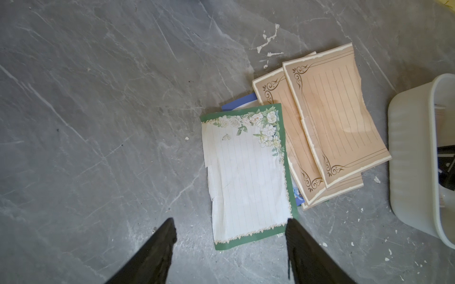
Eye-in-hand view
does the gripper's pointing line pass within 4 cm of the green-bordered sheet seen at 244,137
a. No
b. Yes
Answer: b. Yes
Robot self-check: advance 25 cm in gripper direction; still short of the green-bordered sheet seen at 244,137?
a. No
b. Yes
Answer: a. No
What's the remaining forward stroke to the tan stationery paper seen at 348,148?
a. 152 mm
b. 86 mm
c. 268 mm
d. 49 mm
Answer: a. 152 mm
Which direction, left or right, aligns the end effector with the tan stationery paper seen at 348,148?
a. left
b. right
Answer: b. right
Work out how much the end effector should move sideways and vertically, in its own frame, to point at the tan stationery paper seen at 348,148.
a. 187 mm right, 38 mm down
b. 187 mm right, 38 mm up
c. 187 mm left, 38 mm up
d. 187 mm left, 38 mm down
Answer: a. 187 mm right, 38 mm down
